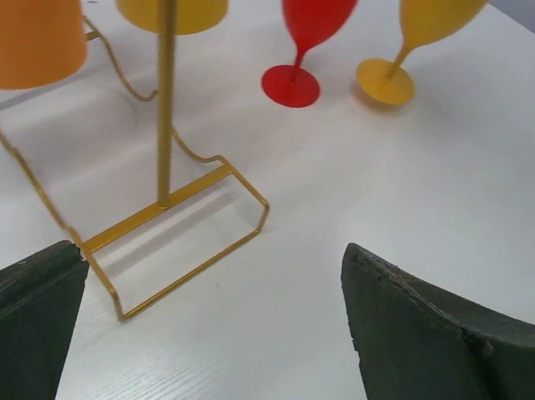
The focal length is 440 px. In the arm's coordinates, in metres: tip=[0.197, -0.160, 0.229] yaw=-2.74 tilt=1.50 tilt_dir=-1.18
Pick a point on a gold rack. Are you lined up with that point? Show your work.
Gold rack: pixel (169, 198)
Where the gripper would land if lowered straight down: (189, 388)
Gap right in the picture ~ -0.026 m
Gap up in the picture ~ 0.134 m
Picture right, in the arm's axes = (cos(yaw), sin(yaw)) = (cos(-2.74), sin(-2.74)) = (-0.920, -0.391)
Picture up, in the arm's axes = (-sin(yaw), cos(yaw)) = (0.391, -0.920)
Move = gap right * picture right + gap up * picture up = -0.026 * (-0.920, -0.391) + 0.134 * (0.391, -0.920) = (0.076, -0.113) m
New position = tip + move = (0.197, -0.160) + (0.076, -0.113) = (0.273, -0.273) m
Length of the move = sqrt(0.076**2 + (-0.113)**2) = 0.136 m
Lined up (within 0.02 m)? 0.136 >= 0.02, so no
